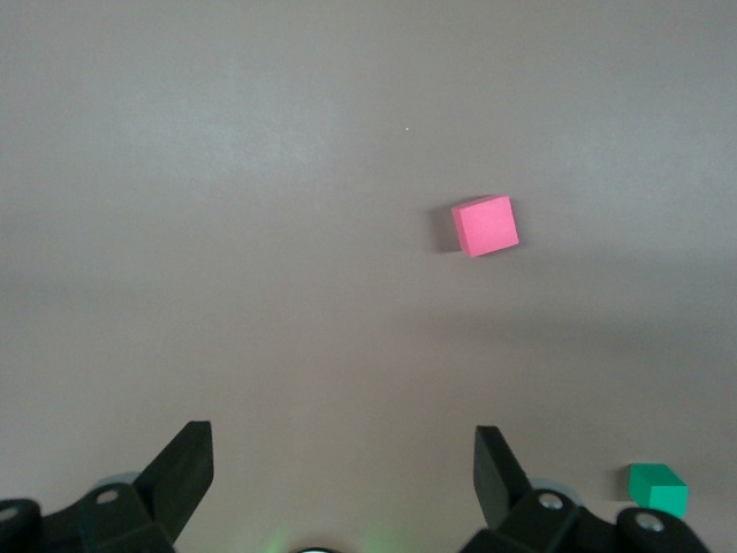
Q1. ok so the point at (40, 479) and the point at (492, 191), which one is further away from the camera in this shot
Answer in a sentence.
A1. The point at (40, 479) lies farther out.

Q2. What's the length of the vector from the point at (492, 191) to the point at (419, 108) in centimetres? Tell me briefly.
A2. Somewhere around 14.0 cm.

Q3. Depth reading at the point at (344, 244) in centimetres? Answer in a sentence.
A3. The depth is 59.4 cm.

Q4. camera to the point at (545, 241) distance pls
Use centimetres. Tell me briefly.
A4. 58.6 cm.

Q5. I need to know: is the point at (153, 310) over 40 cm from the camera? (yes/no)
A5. yes

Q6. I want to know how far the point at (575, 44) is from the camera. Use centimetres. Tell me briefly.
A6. Looks like 53.7 cm.

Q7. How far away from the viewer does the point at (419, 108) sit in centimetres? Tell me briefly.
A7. About 55.7 cm from the camera.

